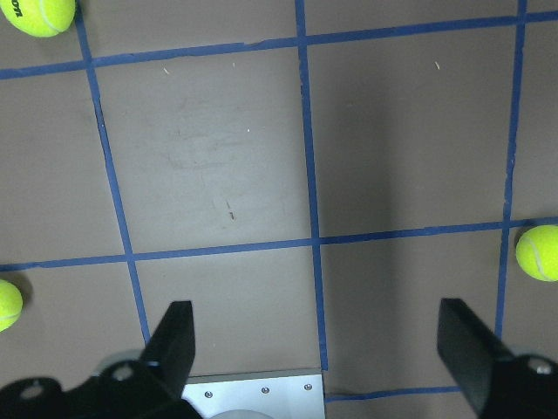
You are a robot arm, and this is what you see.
[request] Guess how far the table at (217,175) is from the lens. (Unit: mm)
[reply] 490 mm
[request] Guess how far pixel (97,280) is from the lens. (Unit: mm)
[reply] 530 mm
[request] Guess how far pixel (60,228) is from the lens. (Unit: mm)
[reply] 509 mm
[request] Guess how far pixel (439,320) is from the lens. (Unit: mm)
[reply] 144 mm
